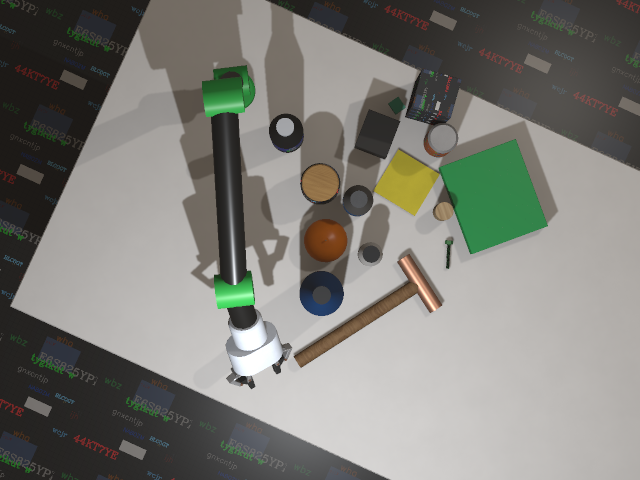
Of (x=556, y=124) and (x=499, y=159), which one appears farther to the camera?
(x=556, y=124)

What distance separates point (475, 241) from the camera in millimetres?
3138

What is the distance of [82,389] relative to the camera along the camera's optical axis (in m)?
3.957

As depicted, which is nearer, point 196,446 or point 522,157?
point 522,157

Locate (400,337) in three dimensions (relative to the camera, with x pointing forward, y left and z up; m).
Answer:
(3.180, -0.146, -0.176)

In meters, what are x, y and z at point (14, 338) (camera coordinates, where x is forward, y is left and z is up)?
(3.958, 0.688, -0.222)

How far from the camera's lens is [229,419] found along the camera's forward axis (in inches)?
155.79

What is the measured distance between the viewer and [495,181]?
10.299ft

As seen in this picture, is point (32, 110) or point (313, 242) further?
point (32, 110)

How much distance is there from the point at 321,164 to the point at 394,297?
0.284 m

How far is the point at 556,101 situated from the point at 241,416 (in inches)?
39.53

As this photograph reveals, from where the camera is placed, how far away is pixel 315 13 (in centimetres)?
396.7

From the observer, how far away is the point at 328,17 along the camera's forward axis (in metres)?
3.967

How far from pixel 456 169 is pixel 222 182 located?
635 millimetres

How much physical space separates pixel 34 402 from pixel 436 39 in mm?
1220

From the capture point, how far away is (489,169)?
10.300 ft

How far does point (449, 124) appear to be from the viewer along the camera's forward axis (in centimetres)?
305.3
